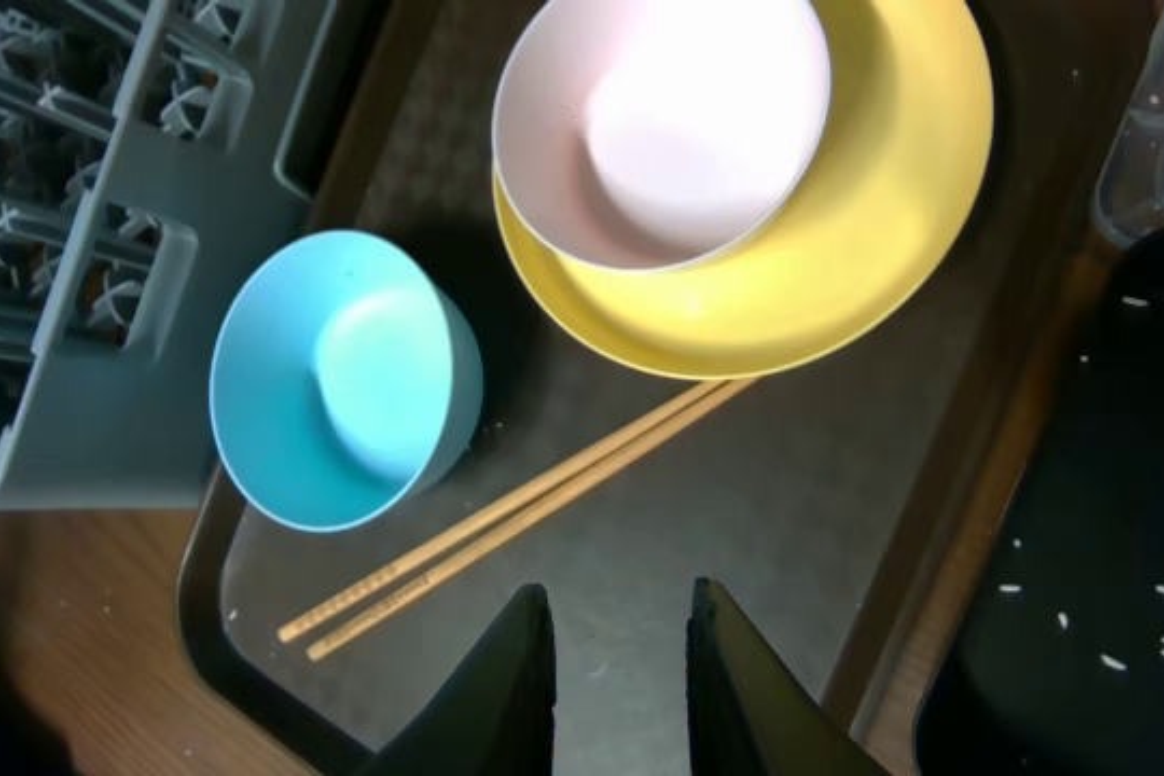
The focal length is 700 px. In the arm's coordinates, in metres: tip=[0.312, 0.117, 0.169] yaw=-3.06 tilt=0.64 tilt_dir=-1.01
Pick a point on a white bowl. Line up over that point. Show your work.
White bowl: pixel (662, 111)
Where the gripper would land: (761, 540)
Offset right in the picture: about -0.034 m
Offset up in the picture: about 0.171 m
Picture right, in the arm's axes = (cos(yaw), sin(yaw)) = (cos(-3.06), sin(-3.06)) = (-0.997, -0.082)
Picture up, in the arm's axes = (-sin(yaw), cos(yaw)) = (0.082, -0.997)
Move = offset right * picture right + offset up * picture up = -0.034 * (-0.997, -0.082) + 0.171 * (0.082, -0.997) = (0.048, -0.168) m
Target = tip + move = (0.312, 0.117) + (0.048, -0.168) = (0.360, -0.051) m
Length of the move = sqrt(0.048^2 + (-0.168)^2) = 0.175 m
Lined up before moving (within 0.02 m)? 0.175 >= 0.02, so no
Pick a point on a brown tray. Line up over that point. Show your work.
Brown tray: pixel (796, 499)
Where the gripper would land: (761, 540)
Offset right in the picture: about 0.013 m
Offset up in the picture: about 0.016 m
Picture right, in the arm's axes = (cos(yaw), sin(yaw)) = (cos(-3.06), sin(-3.06)) = (-0.997, -0.082)
Picture up, in the arm's axes = (-sin(yaw), cos(yaw)) = (0.082, -0.997)
Move = offset right * picture right + offset up * picture up = 0.013 * (-0.997, -0.082) + 0.016 * (0.082, -0.997) = (-0.012, -0.017) m
Target = tip + move = (0.312, 0.117) + (-0.012, -0.017) = (0.300, 0.100) m
Length of the move = sqrt((-0.012)^2 + (-0.017)^2) = 0.021 m
Lined up before moving (within 0.02 m)? 0.021 >= 0.02, so no
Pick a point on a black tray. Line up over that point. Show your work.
Black tray: pixel (1141, 483)
Where the gripper would land: (761, 540)
Offset right in the picture: about 0.121 m
Offset up in the picture: about 0.022 m
Picture right, in the arm's axes = (cos(yaw), sin(yaw)) = (cos(-3.06), sin(-3.06)) = (-0.997, -0.082)
Picture up, in the arm's axes = (-sin(yaw), cos(yaw)) = (0.082, -0.997)
Move = offset right * picture right + offset up * picture up = 0.121 * (-0.997, -0.082) + 0.022 * (0.082, -0.997) = (-0.119, -0.032) m
Target = tip + move = (0.312, 0.117) + (-0.119, -0.032) = (0.193, 0.085) m
Length of the move = sqrt((-0.119)^2 + (-0.032)^2) = 0.123 m
Lined up before moving (within 0.02 m)? 0.123 >= 0.02, so no
